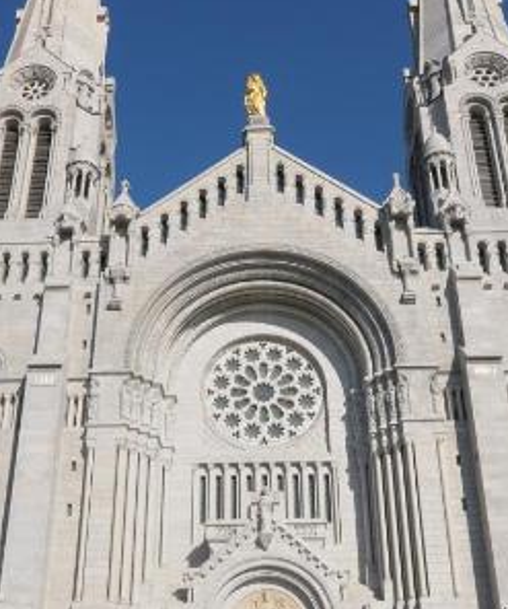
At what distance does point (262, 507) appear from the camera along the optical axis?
81.9ft

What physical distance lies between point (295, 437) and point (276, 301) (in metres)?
5.34

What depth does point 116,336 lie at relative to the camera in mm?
27904

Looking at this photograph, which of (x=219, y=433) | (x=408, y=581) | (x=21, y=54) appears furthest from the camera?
(x=21, y=54)

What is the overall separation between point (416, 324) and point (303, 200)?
688 cm

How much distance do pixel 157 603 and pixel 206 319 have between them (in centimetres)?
1063

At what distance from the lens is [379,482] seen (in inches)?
1013

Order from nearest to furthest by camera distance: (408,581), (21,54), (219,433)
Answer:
(408,581), (219,433), (21,54)

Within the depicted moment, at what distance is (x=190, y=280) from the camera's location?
1159 inches

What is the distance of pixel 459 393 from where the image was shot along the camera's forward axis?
2672cm

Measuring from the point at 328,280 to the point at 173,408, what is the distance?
7.27 m

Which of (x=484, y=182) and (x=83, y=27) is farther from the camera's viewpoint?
(x=83, y=27)

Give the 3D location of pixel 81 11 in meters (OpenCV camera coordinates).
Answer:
(-8.67, -14.61, 40.50)

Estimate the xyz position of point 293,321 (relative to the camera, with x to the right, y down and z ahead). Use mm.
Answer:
(1465, 684, 30596)

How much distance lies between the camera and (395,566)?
24.2 meters

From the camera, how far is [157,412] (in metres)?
27.7

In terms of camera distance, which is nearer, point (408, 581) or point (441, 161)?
point (408, 581)

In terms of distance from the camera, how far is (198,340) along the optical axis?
30200 mm

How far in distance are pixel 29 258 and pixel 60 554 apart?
11.4m

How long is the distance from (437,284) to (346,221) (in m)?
4.20

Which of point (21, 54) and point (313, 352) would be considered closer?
point (313, 352)

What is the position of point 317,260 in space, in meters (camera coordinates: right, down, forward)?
(2.29, -1.58, 29.39)

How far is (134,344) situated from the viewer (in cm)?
2787
